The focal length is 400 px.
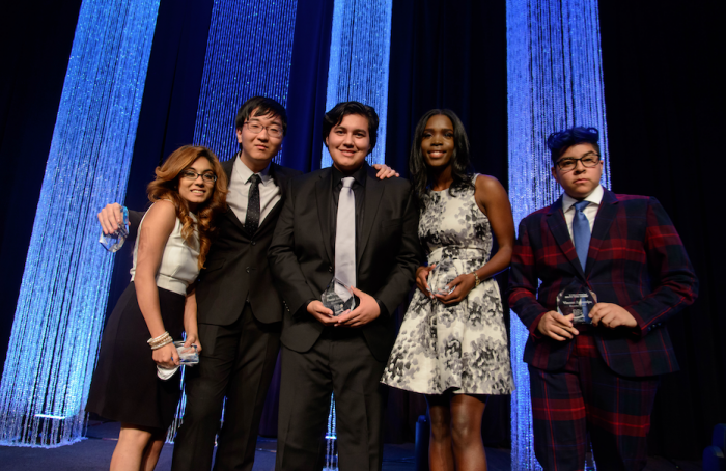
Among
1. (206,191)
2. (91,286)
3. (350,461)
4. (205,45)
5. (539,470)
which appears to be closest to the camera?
(350,461)

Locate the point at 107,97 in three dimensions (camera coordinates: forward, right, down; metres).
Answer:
(2.97, -1.89, -1.02)

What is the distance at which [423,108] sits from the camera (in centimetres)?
312

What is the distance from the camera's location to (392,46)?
3238 mm

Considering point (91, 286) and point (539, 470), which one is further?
point (91, 286)

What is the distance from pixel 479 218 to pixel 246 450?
4.03 feet

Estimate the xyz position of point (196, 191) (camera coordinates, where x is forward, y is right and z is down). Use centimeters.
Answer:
(150, -62, -16)

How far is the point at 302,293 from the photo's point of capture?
1350 mm

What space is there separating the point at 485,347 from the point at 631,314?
442 millimetres

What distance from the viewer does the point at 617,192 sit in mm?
2898

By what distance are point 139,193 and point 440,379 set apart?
2.93 m

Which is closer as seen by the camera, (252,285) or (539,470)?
(252,285)

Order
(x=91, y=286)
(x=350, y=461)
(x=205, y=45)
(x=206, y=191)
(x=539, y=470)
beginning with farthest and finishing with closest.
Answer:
1. (x=205, y=45)
2. (x=91, y=286)
3. (x=539, y=470)
4. (x=206, y=191)
5. (x=350, y=461)

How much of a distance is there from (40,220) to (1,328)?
0.98 m

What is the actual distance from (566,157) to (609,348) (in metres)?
0.66

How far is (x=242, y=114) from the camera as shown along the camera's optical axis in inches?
65.6

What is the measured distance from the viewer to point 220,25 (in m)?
3.28

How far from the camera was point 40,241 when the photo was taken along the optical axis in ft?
9.05

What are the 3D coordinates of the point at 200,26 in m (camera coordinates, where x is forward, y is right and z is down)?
(3.43, -1.38, -1.78)

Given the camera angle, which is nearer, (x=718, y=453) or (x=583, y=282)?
(x=583, y=282)

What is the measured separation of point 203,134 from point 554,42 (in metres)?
2.55

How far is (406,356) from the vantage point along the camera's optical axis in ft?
4.47

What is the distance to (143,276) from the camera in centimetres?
135
